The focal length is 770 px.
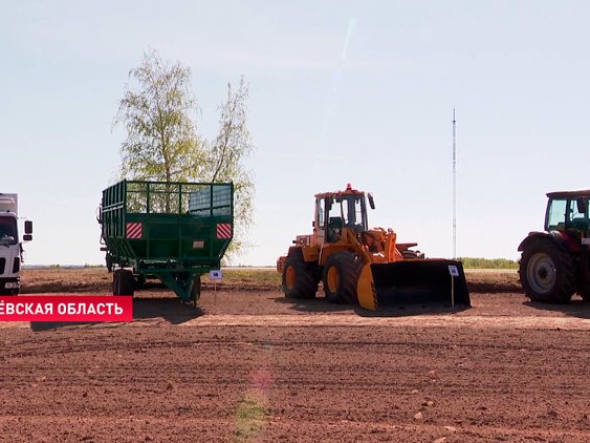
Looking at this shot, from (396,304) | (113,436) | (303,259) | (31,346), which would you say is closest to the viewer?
(113,436)

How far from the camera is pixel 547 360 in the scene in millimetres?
10011

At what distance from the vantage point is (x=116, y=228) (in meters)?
17.7

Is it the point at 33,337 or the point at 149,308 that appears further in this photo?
the point at 149,308

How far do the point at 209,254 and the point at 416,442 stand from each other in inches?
455

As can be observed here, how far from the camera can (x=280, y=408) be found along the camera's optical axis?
747 centimetres

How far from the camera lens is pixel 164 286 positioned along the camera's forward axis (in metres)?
19.0

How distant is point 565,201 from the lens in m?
17.8

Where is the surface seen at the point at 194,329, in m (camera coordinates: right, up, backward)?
(-1.74, -1.86, -13.25)

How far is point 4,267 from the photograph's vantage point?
58.2 feet

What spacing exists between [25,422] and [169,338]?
5.07 metres

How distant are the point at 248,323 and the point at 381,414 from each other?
695cm

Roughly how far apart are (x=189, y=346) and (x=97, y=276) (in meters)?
14.6

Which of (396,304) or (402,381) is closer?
(402,381)

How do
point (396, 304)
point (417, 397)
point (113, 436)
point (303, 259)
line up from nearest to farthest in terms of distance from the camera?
point (113, 436) → point (417, 397) → point (396, 304) → point (303, 259)

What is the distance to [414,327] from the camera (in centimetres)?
1316

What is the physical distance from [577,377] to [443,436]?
10.5 feet

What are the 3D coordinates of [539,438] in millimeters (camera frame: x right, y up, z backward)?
(2063, -1829, -6433)

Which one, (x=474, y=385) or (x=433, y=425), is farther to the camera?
(x=474, y=385)

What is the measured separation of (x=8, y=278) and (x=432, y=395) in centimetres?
1265

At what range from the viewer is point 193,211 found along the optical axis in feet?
65.7

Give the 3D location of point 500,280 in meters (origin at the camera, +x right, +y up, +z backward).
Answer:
(6.44, -1.86, -23.89)

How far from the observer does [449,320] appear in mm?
14222
